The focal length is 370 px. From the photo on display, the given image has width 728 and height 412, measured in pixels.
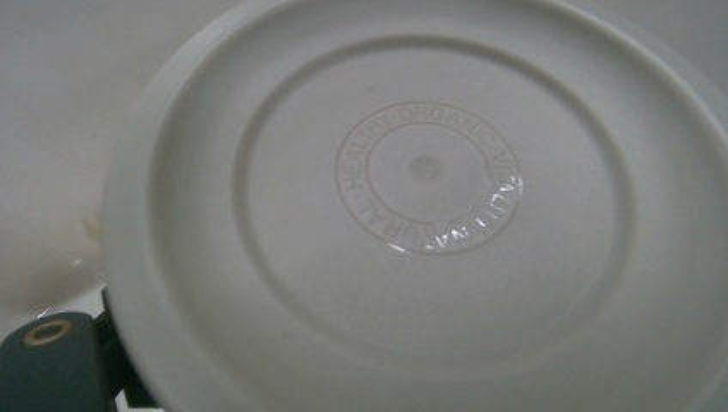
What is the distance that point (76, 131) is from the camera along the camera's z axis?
0.10 m

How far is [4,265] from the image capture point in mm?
106

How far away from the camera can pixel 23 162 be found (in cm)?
9.5

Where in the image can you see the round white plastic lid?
(412, 224)

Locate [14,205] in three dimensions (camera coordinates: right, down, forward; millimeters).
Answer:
(-94, 0, 100)

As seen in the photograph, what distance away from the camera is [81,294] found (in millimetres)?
126

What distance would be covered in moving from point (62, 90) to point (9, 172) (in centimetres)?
2.6

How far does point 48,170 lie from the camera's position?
0.329 feet

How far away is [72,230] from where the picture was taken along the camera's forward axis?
0.376ft

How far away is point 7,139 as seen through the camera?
3.56 inches

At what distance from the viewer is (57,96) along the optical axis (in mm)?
92

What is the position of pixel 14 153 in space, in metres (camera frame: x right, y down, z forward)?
(-0.088, -0.013, 0.093)
